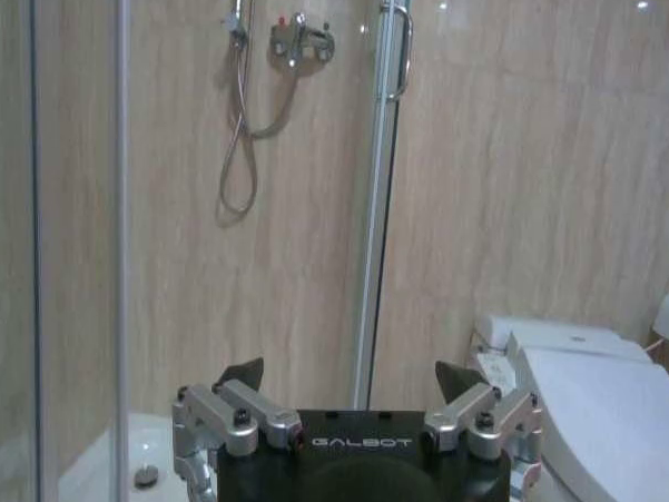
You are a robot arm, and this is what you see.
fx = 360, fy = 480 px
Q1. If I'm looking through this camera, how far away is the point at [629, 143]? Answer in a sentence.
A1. The depth is 1.25 m.

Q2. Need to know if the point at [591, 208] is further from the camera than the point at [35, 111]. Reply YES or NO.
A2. YES

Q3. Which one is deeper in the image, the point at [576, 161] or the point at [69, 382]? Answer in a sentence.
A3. The point at [576, 161] is farther.

